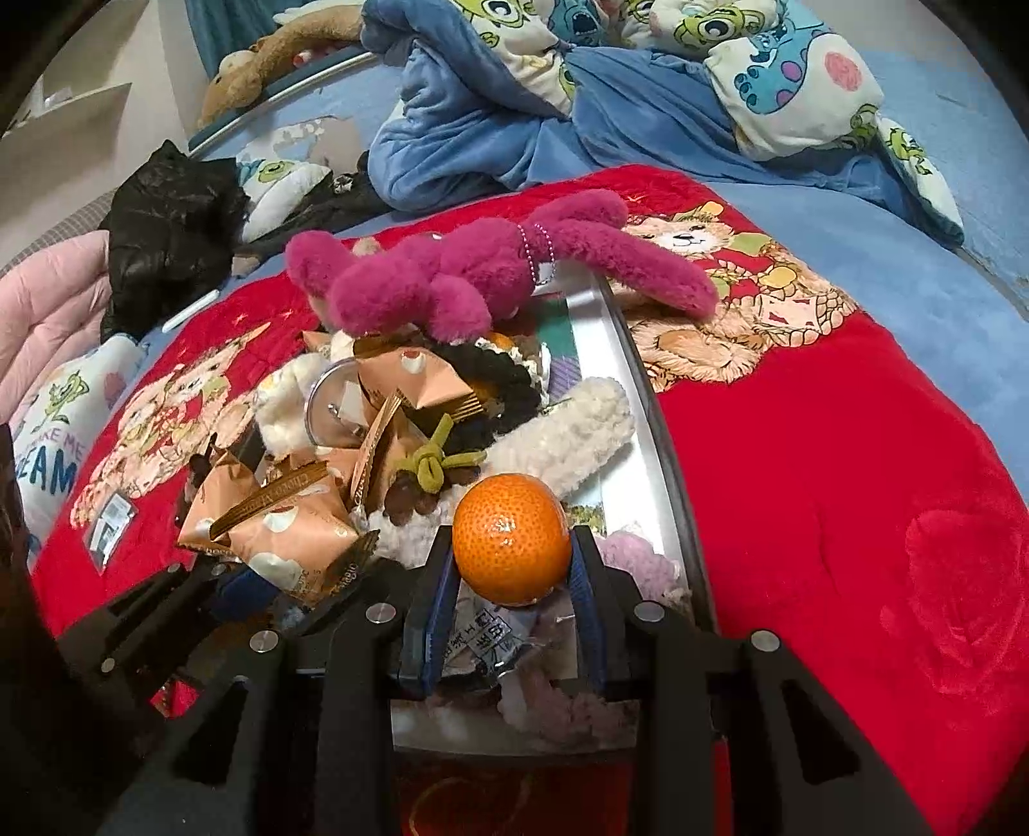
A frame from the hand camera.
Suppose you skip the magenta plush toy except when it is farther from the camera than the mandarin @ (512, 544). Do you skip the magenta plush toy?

no

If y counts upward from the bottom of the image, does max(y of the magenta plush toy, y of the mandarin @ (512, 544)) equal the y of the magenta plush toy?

yes

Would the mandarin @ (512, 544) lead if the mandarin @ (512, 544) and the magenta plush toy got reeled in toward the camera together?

yes

